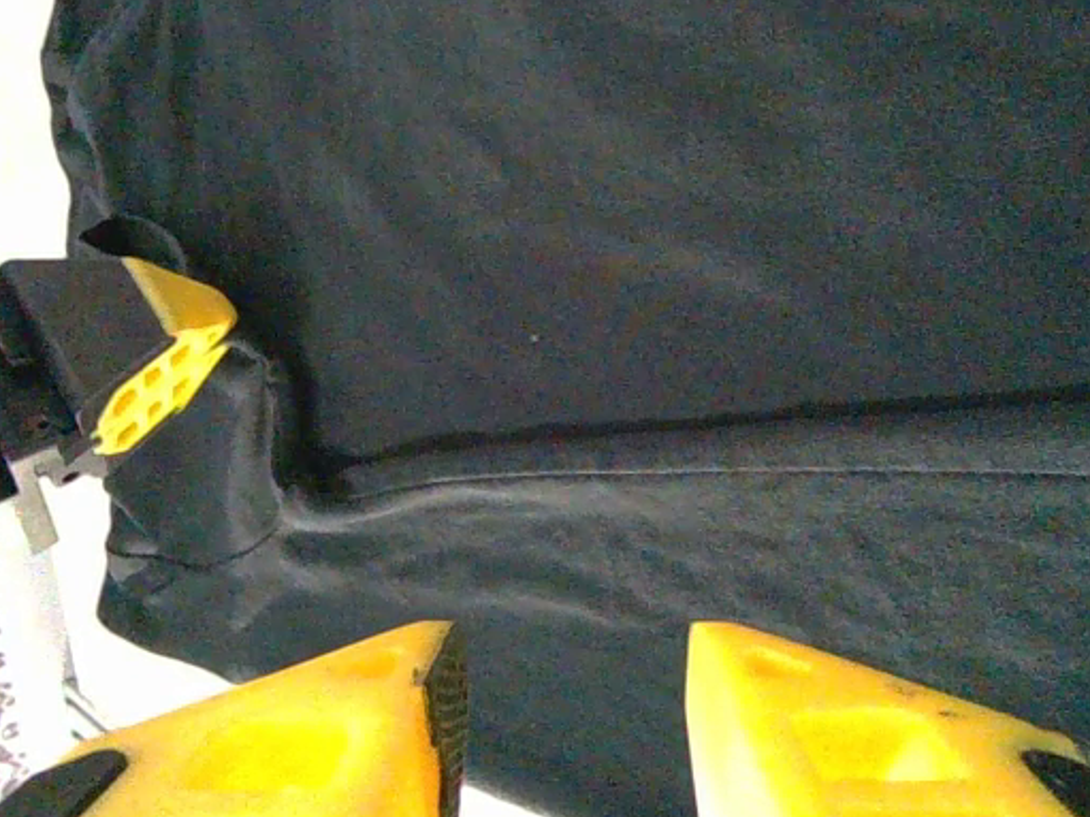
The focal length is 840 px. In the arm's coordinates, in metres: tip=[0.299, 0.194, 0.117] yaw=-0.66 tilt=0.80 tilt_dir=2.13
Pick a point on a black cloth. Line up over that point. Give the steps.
Black cloth: at (562, 143)
Where the gripper would land: (935, 447)
Error right in the image: about -0.100 m
Error up in the image: about 0.063 m
Image right, in the arm's axes = (cos(yaw), sin(yaw)) = (cos(-0.66), sin(-0.66)) = (0.790, -0.613)
Image up, in the arm's axes = (-sin(yaw), cos(yaw)) = (0.613, 0.790)
Move = error right * image right + error up * image up = -0.100 * (0.790, -0.613) + 0.063 * (0.613, 0.790) = (-0.040, 0.111) m
New position = tip + move = (0.299, 0.194) + (-0.040, 0.111) = (0.259, 0.305) m
Distance to move = sqrt((-0.040)^2 + 0.111^2) = 0.118 m
Already lined up (within 0.02 m)? 0.118 >= 0.02, so no
